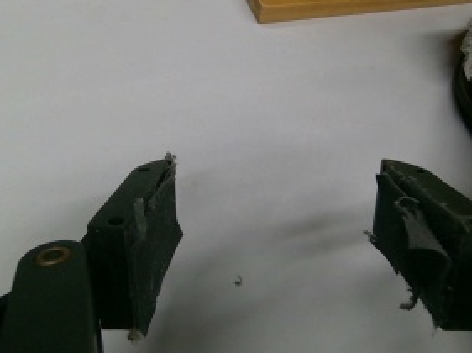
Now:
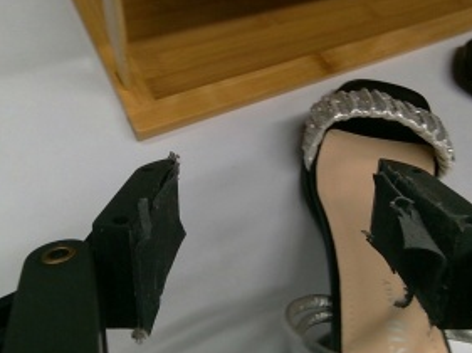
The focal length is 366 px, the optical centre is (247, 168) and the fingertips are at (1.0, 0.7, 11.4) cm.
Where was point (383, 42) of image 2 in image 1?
out of view
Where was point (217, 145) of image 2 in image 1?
[352, 43]
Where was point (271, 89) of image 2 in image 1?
out of view
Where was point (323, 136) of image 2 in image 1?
out of view
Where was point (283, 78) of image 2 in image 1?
out of view
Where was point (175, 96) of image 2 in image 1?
out of view
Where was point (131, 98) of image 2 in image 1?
out of view
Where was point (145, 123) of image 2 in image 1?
[272, 0]
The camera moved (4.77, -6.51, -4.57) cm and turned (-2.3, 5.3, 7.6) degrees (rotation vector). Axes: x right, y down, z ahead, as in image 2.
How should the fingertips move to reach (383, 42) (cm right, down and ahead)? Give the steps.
Same point in image 1: out of view, so can't triangulate
Depth ≈ 31.1 cm
Right of the camera = (x − centre x) × depth / focal length = (383 − 247) × 31.1 / 366 = 11.6 cm
Down from the camera = (y − centre y) × depth / focal length = (42 − 168) × 31.1 / 366 = -10.7 cm
Offset = (right, down, depth) − fingertips = (11.6, -10.7, 31.1) − (1.0, 0.7, 11.4) = (10.6, -11.4, 19.7) cm
Would the fingertips close on that exact spot? no
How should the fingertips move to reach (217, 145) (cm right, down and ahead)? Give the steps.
Same point in image 1: (352, 43)
Lens distortion: small
Corrected for the turn = (352, 43) rotated by (2.3, -5.3, -7.6) degrees = (299, 18)
Shift in y = 18 − 145 = -127 px
Pixels from centre = 18 − 168 = -150 px
Depth = (focal length × move down − pixels from centre × move ahead) / shift = (366 × (-6.51) − (-150) × (-4.57)) / (-127) = (-2382.66 − 685.5) / (-127) = -3068.16 / (-127) = 24.2 cm
Right of the camera = (x − centre x) × depth / focal length = (217 − 247) × 24.2 / 366 = -2.0 cm
Down from the camera = (y − centre y) × depth / focal length = (145 − 168) × 24.2 / 366 = -1.5 cm
Offset = (right, down, depth) − fingertips = (-2.0, -1.5, 24.2) − (1.0, 0.7, 11.4) = (-3.0, -2.2, 12.8) cm
Would the fingertips close on that exact spot? no
